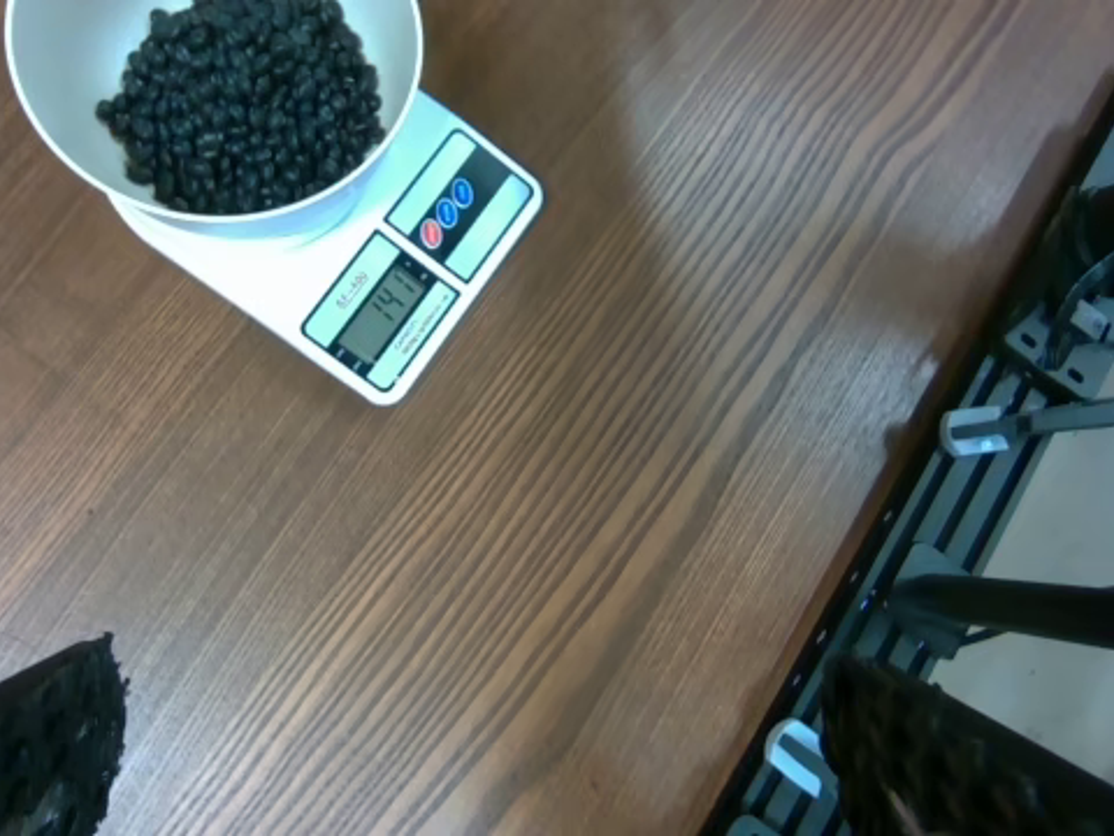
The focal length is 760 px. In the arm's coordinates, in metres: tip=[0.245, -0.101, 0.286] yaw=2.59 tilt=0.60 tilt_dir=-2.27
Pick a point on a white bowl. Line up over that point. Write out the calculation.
White bowl: at (73, 35)
Going straight down, the gripper lands at: (424, 563)
Gap right in the image ≈ -0.163 m
Gap up in the image ≈ 0.231 m
Image right, in the arm's axes = (cos(yaw), sin(yaw)) = (cos(2.59), sin(2.59)) = (-0.852, 0.524)
Image up, in the arm's axes = (-sin(yaw), cos(yaw)) = (-0.524, -0.852)
Move = gap right × image right + gap up × image up = -0.163 × (-0.852, 0.524) + 0.231 × (-0.524, -0.852) = (0.018, -0.282) m
New position = tip + move = (0.245, -0.101) + (0.018, -0.282) = (0.263, -0.383) m
Distance to move = √(0.018² + (-0.282)²) = 0.283 m
Lined up before moving (within 0.02 m)? 0.283 ≥ 0.02, so no
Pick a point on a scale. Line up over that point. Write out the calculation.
Scale: at (365, 291)
Going straight down, the gripper lands at: (424, 563)
Gap right in the image ≈ -0.034 m
Gap up in the image ≈ 0.138 m
Image right, in the arm's axes = (cos(yaw), sin(yaw)) = (cos(2.59), sin(2.59)) = (-0.852, 0.524)
Image up, in the arm's axes = (-sin(yaw), cos(yaw)) = (-0.524, -0.852)
Move = gap right × image right + gap up × image up = -0.034 × (-0.852, 0.524) + 0.138 × (-0.524, -0.852) = (-0.043, -0.135) m
New position = tip + move = (0.245, -0.101) + (-0.043, -0.135) = (0.202, -0.236) m
Distance to move = √((-0.043)² + (-0.135)²) = 0.142 m
Lined up before moving (within 0.02 m)? 0.142 ≥ 0.02, so no
